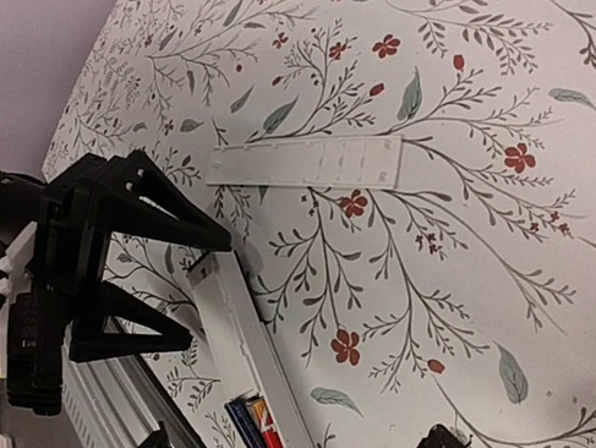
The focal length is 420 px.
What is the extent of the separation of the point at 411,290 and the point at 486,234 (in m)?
0.043

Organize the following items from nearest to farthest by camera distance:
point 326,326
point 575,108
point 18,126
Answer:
point 575,108 → point 326,326 → point 18,126

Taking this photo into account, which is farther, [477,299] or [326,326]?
[326,326]

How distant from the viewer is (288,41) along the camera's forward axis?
0.280 metres

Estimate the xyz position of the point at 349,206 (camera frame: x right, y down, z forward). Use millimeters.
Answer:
(27, -9, 219)

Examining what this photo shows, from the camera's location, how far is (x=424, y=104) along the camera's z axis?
203 mm

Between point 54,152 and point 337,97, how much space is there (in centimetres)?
53.6

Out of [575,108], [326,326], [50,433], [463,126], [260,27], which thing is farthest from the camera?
[50,433]

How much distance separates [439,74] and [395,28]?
47 millimetres

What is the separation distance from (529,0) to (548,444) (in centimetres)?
21.1

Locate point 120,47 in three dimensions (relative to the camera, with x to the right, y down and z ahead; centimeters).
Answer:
(-23.9, -24.1, 49.8)

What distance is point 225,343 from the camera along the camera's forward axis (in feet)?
0.728

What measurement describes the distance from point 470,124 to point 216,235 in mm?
144

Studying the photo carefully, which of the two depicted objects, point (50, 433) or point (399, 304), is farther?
point (50, 433)

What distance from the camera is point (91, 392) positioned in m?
0.355

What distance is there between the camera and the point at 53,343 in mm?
146

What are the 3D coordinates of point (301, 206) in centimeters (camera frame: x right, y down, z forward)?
(0.2, -1.0, 24.0)

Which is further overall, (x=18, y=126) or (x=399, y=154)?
(x=18, y=126)

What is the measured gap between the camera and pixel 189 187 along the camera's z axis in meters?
0.314

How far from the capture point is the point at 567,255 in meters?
0.147

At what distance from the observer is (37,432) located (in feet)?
1.461

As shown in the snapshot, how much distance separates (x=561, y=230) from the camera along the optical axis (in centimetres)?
15.0

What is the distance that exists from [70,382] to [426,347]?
0.392 meters
